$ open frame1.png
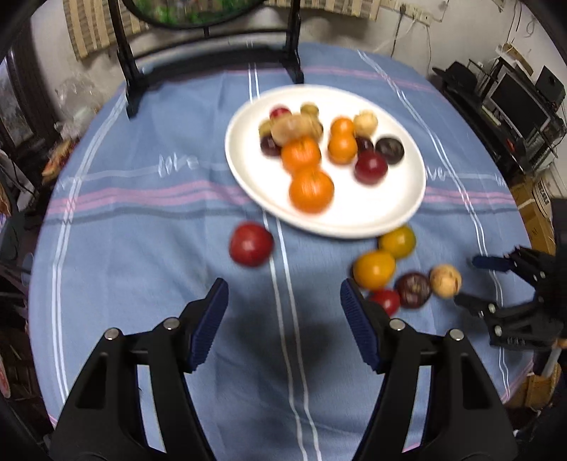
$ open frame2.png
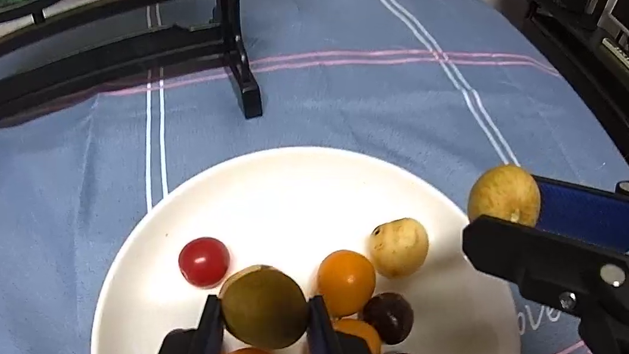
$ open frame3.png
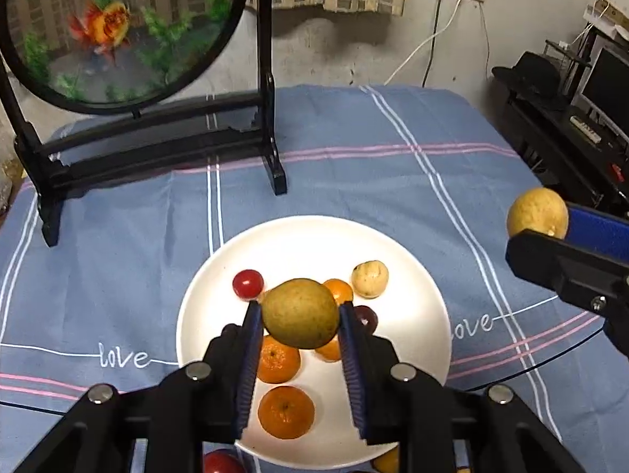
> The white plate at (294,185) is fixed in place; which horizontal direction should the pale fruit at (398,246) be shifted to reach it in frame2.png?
left
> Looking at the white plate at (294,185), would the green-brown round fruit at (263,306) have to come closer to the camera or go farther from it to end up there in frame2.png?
farther
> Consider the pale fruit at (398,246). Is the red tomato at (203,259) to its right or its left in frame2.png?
left
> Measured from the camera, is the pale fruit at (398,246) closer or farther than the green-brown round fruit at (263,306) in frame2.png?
farther
